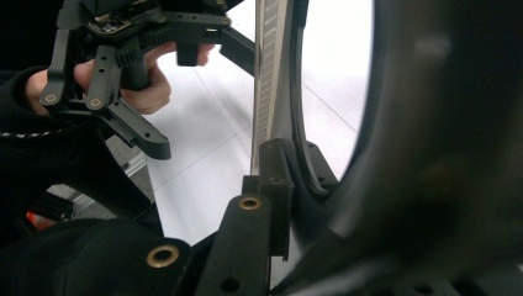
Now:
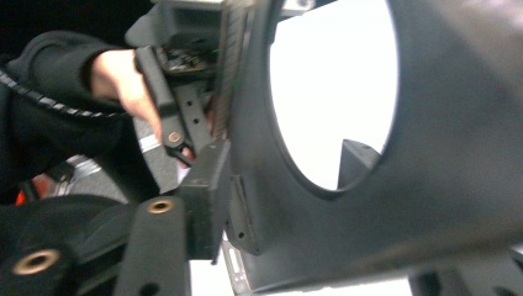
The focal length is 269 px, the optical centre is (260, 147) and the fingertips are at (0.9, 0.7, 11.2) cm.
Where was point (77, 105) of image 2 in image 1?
[23, 130]
